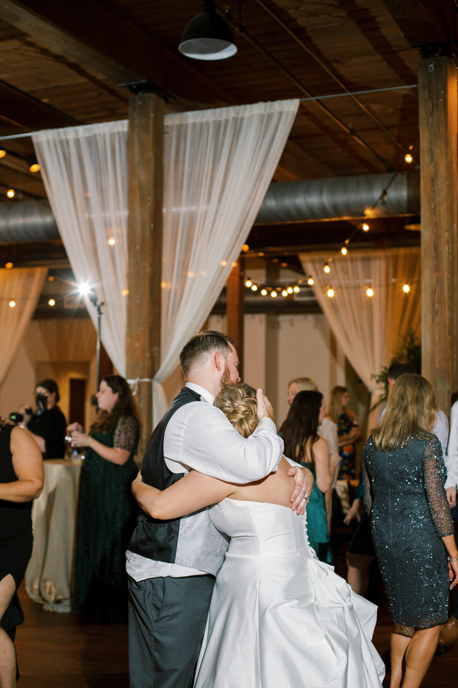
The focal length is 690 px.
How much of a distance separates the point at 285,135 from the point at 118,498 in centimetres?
272

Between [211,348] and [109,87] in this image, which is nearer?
[211,348]

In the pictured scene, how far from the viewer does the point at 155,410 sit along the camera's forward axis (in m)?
4.92

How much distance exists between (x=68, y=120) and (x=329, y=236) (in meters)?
4.26

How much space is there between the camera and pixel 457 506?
12.6ft

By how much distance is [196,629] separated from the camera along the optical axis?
6.74 ft

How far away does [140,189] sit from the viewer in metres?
5.01

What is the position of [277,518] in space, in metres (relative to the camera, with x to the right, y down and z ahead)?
(0.14, 0.51, 2.02)

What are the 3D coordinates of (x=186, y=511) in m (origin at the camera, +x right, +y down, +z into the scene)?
(-0.12, 0.47, 1.93)

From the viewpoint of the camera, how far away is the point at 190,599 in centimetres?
205

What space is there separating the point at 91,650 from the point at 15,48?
4.16 metres

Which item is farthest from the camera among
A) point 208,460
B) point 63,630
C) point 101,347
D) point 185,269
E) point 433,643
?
point 101,347

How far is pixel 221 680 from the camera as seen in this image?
6.38ft

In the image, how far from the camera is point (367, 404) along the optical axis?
41.2 ft

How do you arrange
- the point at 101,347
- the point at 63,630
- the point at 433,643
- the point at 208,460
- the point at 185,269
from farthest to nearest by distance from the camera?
the point at 101,347
the point at 185,269
the point at 63,630
the point at 433,643
the point at 208,460

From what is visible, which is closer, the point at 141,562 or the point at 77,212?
the point at 141,562

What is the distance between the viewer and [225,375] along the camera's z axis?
2203 mm

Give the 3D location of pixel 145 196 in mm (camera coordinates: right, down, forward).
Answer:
(-603, -1069, 4996)

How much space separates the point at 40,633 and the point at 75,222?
288cm

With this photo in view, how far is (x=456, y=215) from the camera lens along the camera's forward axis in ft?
15.4

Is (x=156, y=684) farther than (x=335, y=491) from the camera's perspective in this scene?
No

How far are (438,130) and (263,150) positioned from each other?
1.18 meters

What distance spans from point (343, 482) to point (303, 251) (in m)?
4.66
